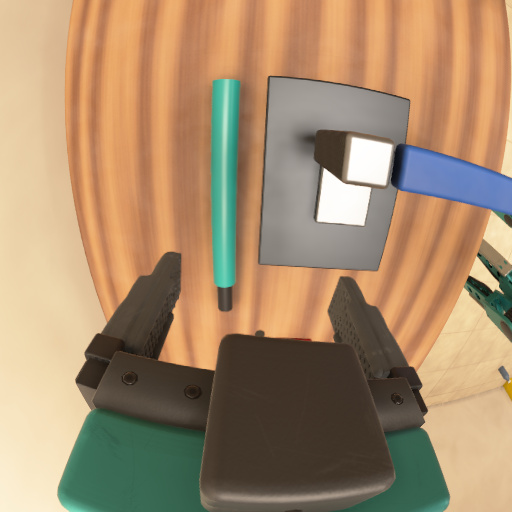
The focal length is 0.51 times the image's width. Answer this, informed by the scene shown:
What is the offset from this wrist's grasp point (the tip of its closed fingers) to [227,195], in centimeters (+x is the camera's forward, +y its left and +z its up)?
(10.4, 3.1, 7.9)

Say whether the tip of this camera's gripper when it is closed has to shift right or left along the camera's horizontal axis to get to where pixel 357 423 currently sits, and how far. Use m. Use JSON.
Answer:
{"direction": "right", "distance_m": 0.016}

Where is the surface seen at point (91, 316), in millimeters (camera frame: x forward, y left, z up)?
(489, 363, -133)

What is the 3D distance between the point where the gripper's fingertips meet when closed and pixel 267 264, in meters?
0.165

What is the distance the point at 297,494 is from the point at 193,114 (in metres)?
0.294

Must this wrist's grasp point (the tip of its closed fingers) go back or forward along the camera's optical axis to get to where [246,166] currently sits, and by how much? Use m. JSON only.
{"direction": "forward", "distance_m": 0.113}

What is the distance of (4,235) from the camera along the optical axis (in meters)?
0.250

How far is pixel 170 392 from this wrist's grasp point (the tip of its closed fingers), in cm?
10.3

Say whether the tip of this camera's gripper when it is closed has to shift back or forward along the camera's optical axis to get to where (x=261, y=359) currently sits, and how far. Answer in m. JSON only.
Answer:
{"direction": "back", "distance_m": 0.109}

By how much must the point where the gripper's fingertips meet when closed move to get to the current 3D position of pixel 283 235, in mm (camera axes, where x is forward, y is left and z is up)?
(146, -30, 41)

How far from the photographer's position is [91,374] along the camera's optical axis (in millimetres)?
66

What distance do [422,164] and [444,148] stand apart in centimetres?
19.3

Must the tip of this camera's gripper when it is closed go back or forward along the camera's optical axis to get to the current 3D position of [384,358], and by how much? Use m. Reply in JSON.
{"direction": "back", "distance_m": 0.063}

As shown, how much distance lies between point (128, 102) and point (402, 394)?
13.19 inches

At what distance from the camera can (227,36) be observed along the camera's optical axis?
0.202m

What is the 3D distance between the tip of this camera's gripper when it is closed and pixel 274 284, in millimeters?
183

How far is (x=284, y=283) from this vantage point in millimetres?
337

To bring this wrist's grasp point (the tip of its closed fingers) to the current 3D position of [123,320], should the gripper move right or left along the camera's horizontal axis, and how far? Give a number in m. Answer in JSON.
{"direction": "left", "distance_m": 0.053}

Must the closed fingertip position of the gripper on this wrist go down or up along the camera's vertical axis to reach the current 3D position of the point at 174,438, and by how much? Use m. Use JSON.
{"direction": "down", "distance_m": 0.024}

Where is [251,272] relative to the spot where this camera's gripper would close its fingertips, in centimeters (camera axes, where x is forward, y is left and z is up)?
(17.4, 0.8, -0.4)
